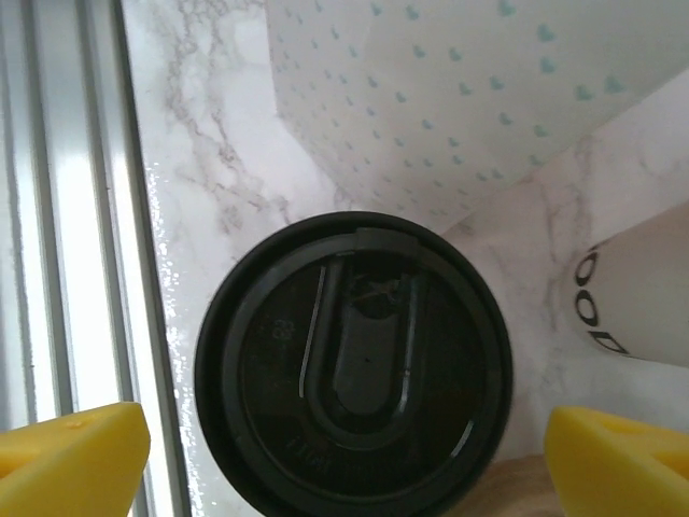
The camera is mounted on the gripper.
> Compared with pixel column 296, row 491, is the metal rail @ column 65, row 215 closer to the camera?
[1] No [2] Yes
[1]
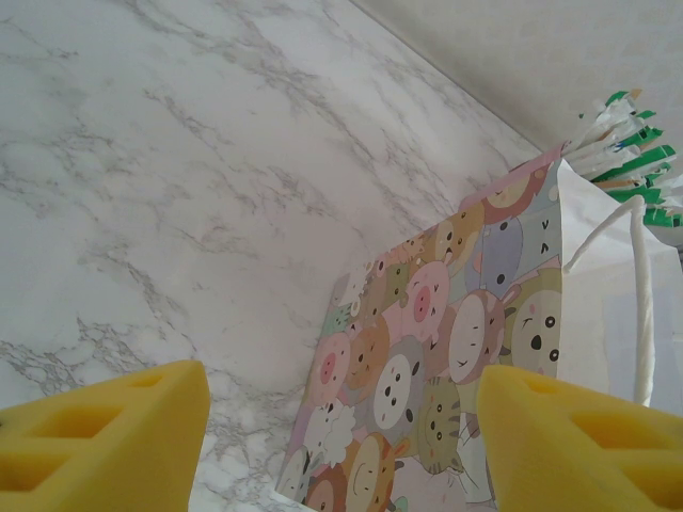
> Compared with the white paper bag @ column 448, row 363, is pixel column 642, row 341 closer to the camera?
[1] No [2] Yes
[2]
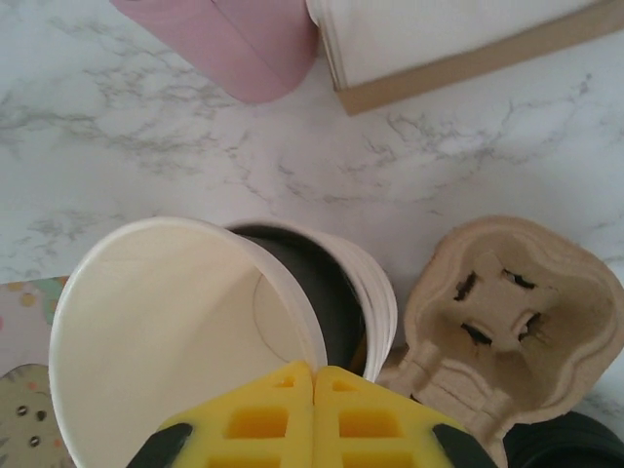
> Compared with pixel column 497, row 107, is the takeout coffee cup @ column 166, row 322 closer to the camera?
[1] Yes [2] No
[1]
